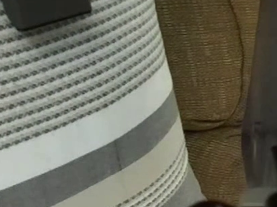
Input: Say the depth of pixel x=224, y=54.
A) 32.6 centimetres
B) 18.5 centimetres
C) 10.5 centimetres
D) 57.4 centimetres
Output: D
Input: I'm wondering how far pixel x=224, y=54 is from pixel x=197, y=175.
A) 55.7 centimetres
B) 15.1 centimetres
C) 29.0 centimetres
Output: B
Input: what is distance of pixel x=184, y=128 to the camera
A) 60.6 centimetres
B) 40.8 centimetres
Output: A
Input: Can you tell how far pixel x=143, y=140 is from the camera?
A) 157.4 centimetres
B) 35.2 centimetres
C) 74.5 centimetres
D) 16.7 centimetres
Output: B
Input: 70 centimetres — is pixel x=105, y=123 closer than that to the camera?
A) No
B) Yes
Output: B
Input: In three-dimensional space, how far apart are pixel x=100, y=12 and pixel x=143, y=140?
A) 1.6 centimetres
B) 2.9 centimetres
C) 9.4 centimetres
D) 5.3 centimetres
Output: C
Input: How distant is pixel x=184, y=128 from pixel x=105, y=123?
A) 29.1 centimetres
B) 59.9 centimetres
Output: A
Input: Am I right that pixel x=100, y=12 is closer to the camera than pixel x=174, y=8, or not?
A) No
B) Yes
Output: B
